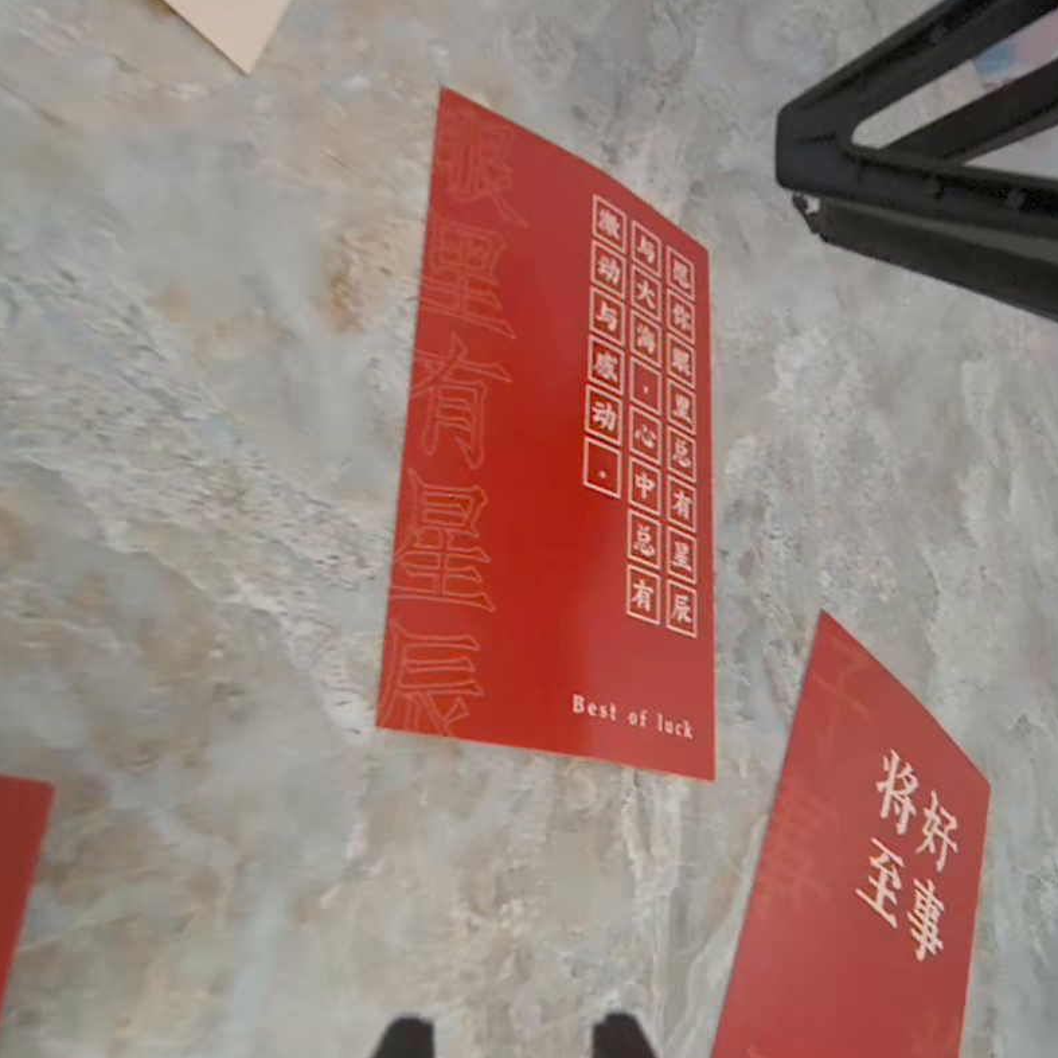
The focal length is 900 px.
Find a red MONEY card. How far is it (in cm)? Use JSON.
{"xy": [549, 631], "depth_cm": 19.7}
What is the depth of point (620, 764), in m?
0.201
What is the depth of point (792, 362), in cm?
27.7
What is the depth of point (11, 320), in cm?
14.6
